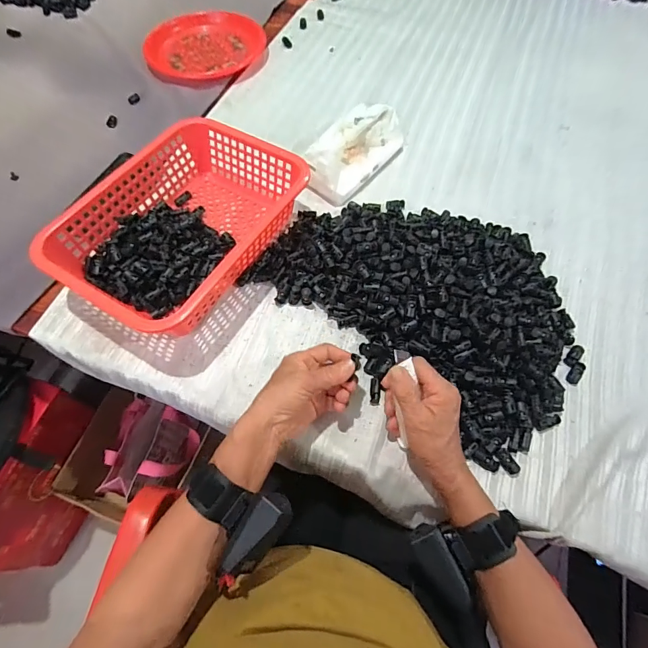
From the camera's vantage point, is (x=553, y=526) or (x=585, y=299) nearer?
(x=553, y=526)

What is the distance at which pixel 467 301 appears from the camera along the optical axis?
0.459 meters

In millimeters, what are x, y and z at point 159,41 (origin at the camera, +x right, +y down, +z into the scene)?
(-304, -521, 737)

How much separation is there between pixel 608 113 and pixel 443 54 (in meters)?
0.310

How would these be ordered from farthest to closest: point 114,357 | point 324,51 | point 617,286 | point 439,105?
1. point 324,51
2. point 439,105
3. point 617,286
4. point 114,357

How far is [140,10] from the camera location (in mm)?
852

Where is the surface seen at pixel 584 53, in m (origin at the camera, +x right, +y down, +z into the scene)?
(0.493, -0.511, 0.754)

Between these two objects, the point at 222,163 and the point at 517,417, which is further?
the point at 222,163

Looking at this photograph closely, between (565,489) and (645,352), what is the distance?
0.204m

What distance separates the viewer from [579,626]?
0.327m

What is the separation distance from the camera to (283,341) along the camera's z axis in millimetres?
481

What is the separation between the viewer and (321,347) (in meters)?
0.424

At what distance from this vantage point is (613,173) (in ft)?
2.013

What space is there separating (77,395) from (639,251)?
3.665ft

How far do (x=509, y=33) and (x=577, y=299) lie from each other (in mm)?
614

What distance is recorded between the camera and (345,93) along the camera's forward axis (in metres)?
0.702

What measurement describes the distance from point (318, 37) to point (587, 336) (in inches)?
28.72

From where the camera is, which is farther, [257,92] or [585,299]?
[257,92]

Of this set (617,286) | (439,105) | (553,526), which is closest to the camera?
(553,526)

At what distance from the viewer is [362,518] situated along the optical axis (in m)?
0.500

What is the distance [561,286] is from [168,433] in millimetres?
725

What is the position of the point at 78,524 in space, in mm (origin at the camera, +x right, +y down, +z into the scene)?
(-494, 402, 801)

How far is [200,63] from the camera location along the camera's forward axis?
0.740m
